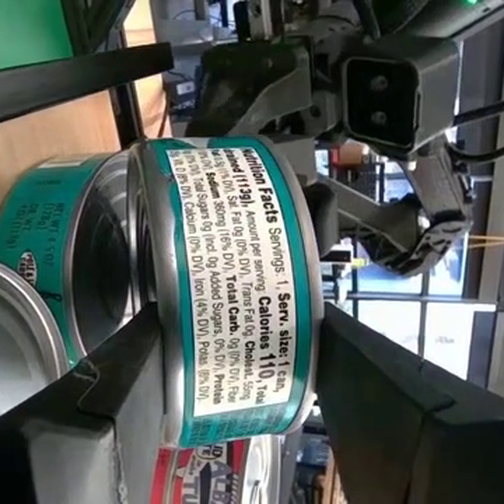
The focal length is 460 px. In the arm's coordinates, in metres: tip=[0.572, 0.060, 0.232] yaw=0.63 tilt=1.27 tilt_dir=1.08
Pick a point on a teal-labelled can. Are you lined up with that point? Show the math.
Teal-labelled can: pixel (227, 294)
Spot straight below the gripper: (51, 317)
Error right in the picture ≈ -0.018 m (measured in the arm's xy plane; from this camera angle, the point appears right of the landing spot)
Error up in the picture ≈ 0.008 m
Picture right, in the arm's axes = (cos(yaw), sin(yaw)) = (cos(0.63), sin(0.63)) = (0.808, 0.589)
Picture up, in the arm's axes = (-sin(yaw), cos(yaw)) = (-0.589, 0.808)
Move = error right × picture right + error up × picture up = -0.018 × (0.808, 0.589) + 0.008 × (-0.589, 0.808) = (-0.019, -0.004) m
New position = tip + move = (0.572, 0.060) + (-0.019, -0.004) = (0.553, 0.056) m
Length of the move = √((-0.019)² + (-0.004)²) = 0.019 m
Lined up (within 0.02 m)? 0.019 < 0.02, so yes
